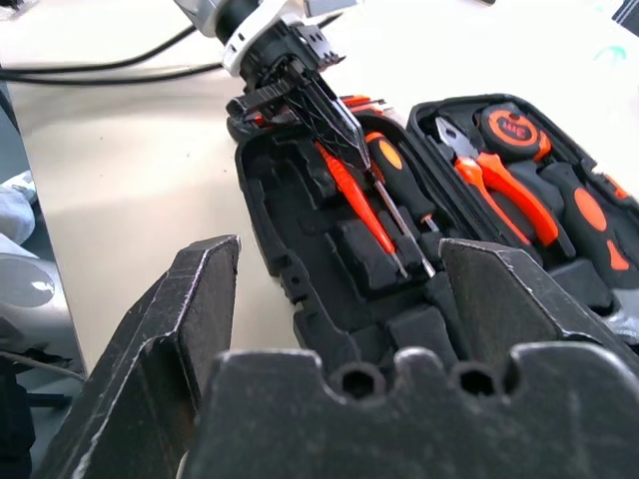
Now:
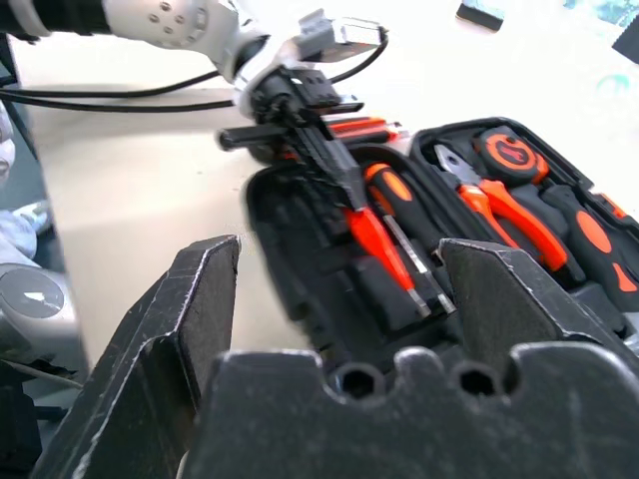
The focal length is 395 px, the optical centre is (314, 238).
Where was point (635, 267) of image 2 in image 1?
[630, 247]
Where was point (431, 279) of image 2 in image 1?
[415, 245]
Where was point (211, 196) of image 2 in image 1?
[206, 156]
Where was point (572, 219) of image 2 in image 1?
[569, 196]
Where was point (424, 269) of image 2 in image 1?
[409, 235]
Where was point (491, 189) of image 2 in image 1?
[487, 162]
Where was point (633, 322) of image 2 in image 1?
[620, 299]
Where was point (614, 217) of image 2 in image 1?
[614, 196]
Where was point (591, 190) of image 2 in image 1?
[593, 169]
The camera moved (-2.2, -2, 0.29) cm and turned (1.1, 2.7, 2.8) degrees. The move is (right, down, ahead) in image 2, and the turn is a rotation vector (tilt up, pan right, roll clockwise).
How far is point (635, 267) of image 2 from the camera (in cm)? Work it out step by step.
Match in image 1: (630, 247)
Lens distortion: small
Without the rotation = (630, 247) rotated by (-1.1, -2.7, -2.8) degrees = (601, 240)
Disparity in x = 601 − 635 = -34 px
Pixels from centre = 601 − 314 = 287 px
Depth = (focal length × move right − pixels from centre × move ahead) / disparity = (395 × (-2.2) − 287 × 0.29) / (-34) = (-869 − 83.23) / (-34) = -952.23 / (-34) = 28.0 cm
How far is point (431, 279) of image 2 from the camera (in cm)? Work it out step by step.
Match in image 1: (415, 245)
Lens distortion: small
Without the rotation = (415, 245) rotated by (-1.1, -2.7, -2.8) degrees = (396, 248)
Disparity in x = 396 − 431 = -35 px
Pixels from centre = 396 − 314 = 82 px
Depth = (focal length × move right − pixels from centre × move ahead) / disparity = (395 × (-2.2) − 82 × 0.29) / (-35) = (-869 − 23.78) / (-35) = -892.78 / (-35) = 25.5 cm
